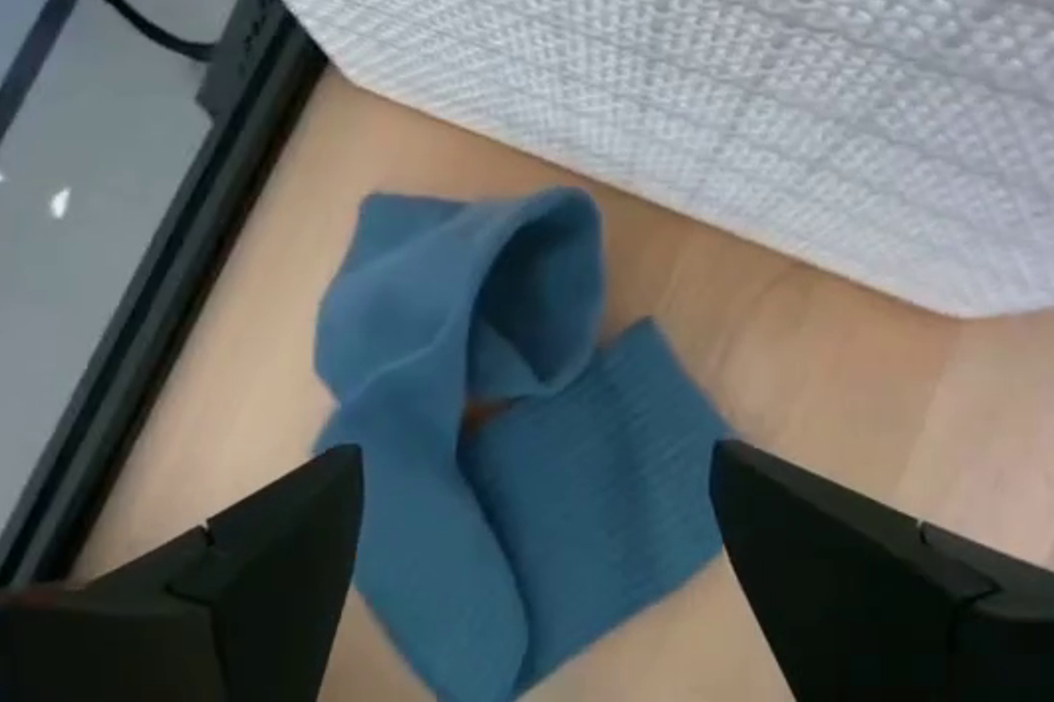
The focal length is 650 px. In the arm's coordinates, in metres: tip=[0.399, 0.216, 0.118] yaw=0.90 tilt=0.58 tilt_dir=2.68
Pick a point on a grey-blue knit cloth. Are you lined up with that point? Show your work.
Grey-blue knit cloth: at (509, 465)
Spot straight below the gripper: (549, 477)
Offset right in the picture ≈ -0.014 m
Offset up in the picture ≈ 0.004 m
Picture right, in the arm's axes = (cos(yaw), sin(yaw)) = (cos(0.90), sin(0.90)) = (0.622, 0.783)
Picture up, in the arm's axes = (-sin(yaw), cos(yaw)) = (-0.783, 0.622)
Move = offset right * picture right + offset up * picture up = -0.014 * (0.622, 0.783) + 0.004 * (-0.783, 0.622) = (-0.012, -0.008) m
New position = tip + move = (0.399, 0.216) + (-0.012, -0.008) = (0.387, 0.208) m
Length of the move = sqrt((-0.012)^2 + (-0.008)^2) = 0.014 m
Lined up (within 0.02 m)? 0.014 < 0.02, so yes
